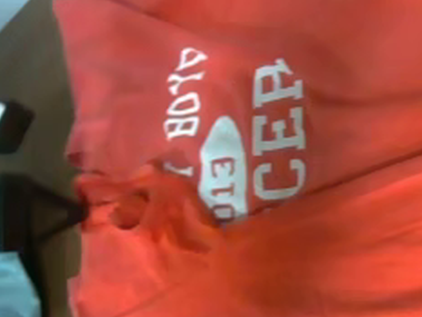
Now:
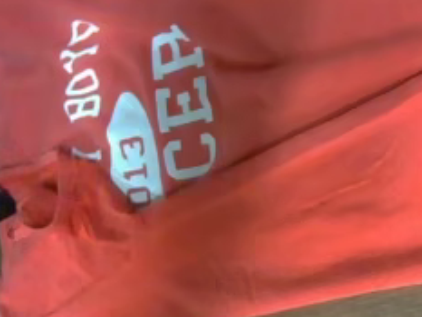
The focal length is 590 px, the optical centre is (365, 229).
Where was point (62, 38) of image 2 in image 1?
[171, 63]
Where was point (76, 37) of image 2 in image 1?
[185, 63]
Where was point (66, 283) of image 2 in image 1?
[141, 287]
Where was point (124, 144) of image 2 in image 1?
[215, 163]
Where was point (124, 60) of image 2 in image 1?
[226, 87]
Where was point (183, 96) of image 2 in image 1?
[279, 124]
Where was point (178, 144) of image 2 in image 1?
[268, 166]
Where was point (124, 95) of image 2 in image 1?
[221, 118]
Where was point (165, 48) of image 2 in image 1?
[267, 79]
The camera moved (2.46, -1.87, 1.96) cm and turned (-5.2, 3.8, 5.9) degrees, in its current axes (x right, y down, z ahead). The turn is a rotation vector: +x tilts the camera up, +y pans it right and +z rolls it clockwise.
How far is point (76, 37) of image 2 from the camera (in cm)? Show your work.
Same point in image 1: (185, 63)
Lens distortion: small
With the camera's turn undone = (185, 63) rotated by (5.2, -3.8, -5.9) degrees = (115, 22)
Disparity in x = 115 − 76 = 39 px
Pixels from centre = 115 − 365 = -250 px
Depth = (focal length × move right − pixels from centre × move ahead) ÷ disparity = (590 × 2.46 − (-250) × 1.96) ÷ 39 = (1451.4 − (-490)) ÷ 39 = 1941.4 ÷ 39 = 49.8 cm
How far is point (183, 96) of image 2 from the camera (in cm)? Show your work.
Same point in image 1: (279, 124)
Lens distortion: small
With the camera's turn undone = (279, 124) rotated by (5.2, -3.8, -5.9) degrees = (223, 78)
Disparity in x = 223 − 183 = 40 px
Pixels from centre = 223 − 365 = -142 px
Depth = (focal length × move right − pixels from centre × move ahead) ÷ disparity = (590 × 2.46 − (-142) × 1.96) ÷ 40 = (1451.4 − (-278.32)) ÷ 40 = 1729.72 ÷ 40 = 43.2 cm
